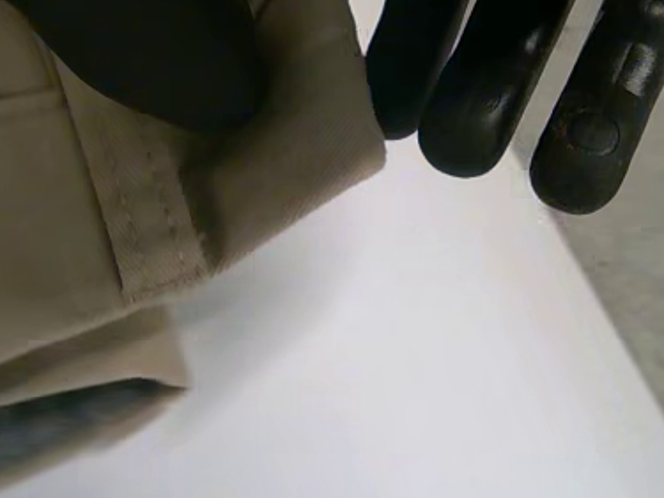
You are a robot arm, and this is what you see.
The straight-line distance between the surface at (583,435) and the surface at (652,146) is 22.8 centimeters.
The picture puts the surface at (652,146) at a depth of 52.8 centimeters.
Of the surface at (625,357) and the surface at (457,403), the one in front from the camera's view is the surface at (457,403).
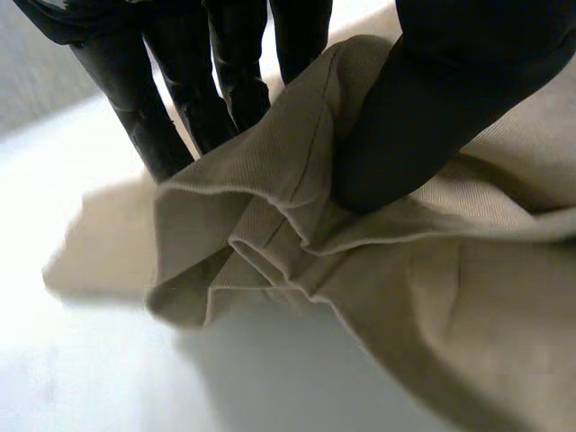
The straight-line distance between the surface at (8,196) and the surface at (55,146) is 9.5 centimeters.
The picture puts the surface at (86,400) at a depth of 27.4 centimeters.
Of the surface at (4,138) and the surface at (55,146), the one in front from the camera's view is the surface at (55,146).
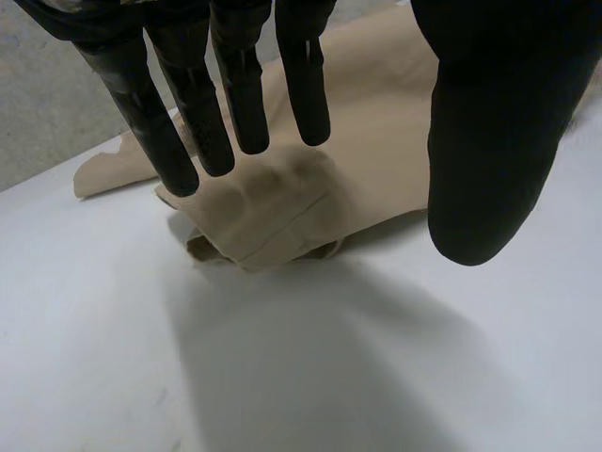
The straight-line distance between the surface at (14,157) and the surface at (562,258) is 70.0 centimeters.
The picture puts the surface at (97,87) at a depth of 57.1 centimeters.
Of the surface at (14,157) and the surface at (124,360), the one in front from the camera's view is the surface at (124,360).
